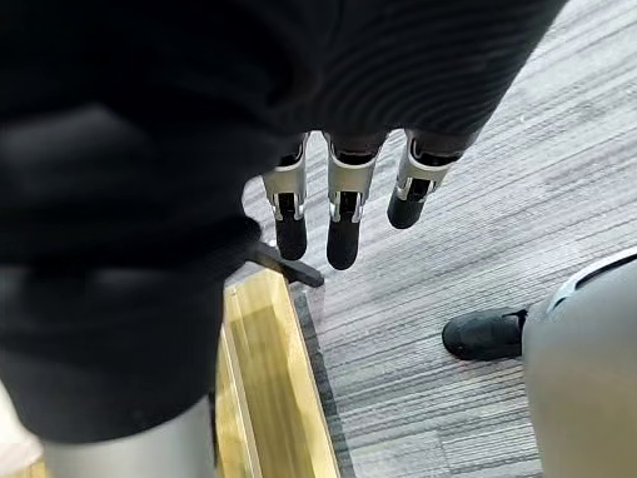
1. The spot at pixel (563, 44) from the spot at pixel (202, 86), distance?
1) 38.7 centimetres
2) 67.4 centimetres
2
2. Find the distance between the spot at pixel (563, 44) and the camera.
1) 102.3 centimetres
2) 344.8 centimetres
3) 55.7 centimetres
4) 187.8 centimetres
3
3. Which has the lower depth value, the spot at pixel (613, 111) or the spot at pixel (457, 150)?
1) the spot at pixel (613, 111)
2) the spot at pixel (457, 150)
2
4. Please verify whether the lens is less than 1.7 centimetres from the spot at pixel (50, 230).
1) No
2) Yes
1
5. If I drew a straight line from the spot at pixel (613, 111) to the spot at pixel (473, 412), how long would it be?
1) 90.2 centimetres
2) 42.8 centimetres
2
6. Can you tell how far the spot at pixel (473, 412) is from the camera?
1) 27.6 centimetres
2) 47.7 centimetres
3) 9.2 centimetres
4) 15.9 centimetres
2
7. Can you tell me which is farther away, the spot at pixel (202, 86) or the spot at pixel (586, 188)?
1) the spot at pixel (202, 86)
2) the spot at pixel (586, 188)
2
